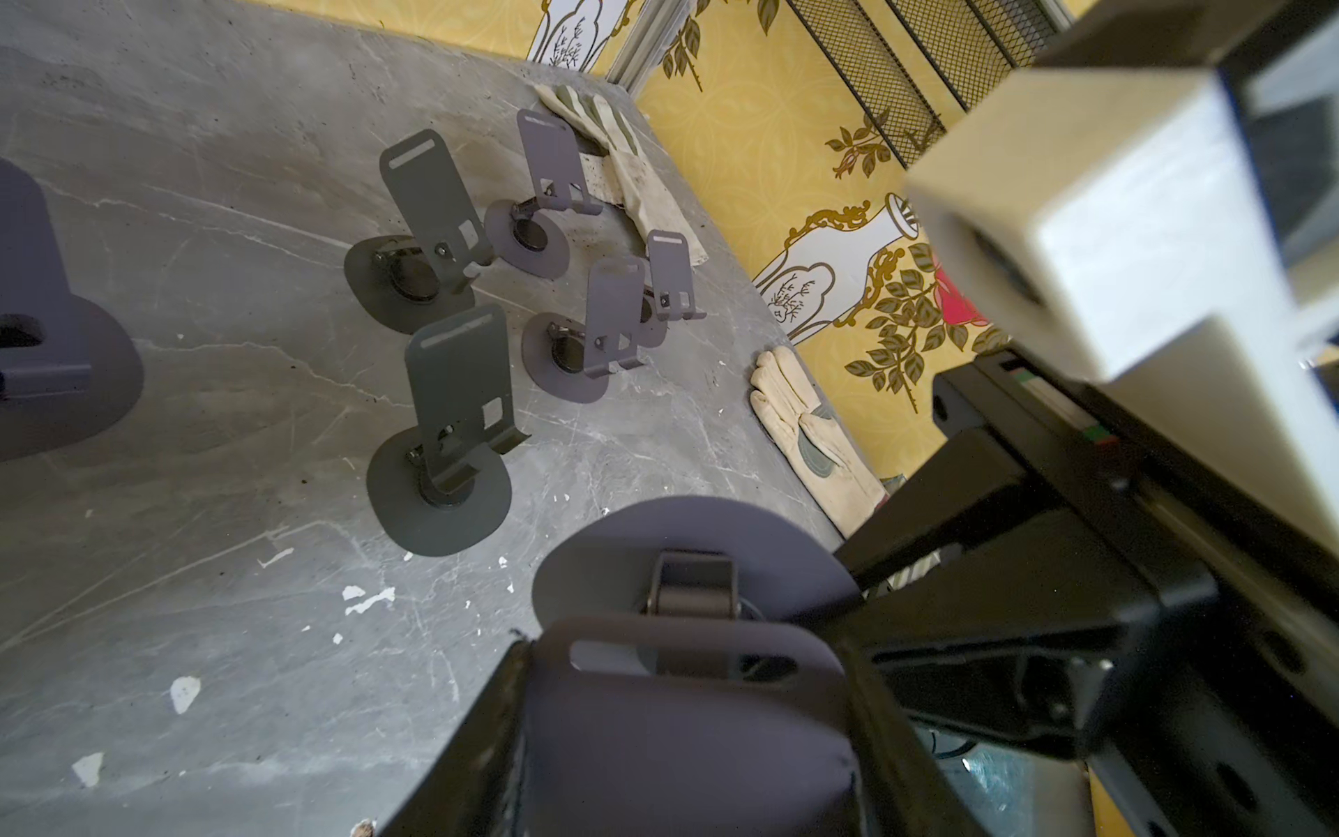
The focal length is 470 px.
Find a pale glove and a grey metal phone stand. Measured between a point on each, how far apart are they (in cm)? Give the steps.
Pale glove: pixel (844, 486), depth ≈ 59.1 cm
Grey metal phone stand: pixel (439, 483), depth ≈ 24.6 cm
Offset in the image plane ≈ 34.4 cm
Depth offset = 59.1 - 24.6 = 34.5 cm
Straight-line distance = √(offset in the image plane² + depth offset²) = √(34.4² + 34.5²) = 48.7 cm
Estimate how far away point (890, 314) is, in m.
0.667
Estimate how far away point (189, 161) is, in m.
0.291
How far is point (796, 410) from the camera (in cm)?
59.0
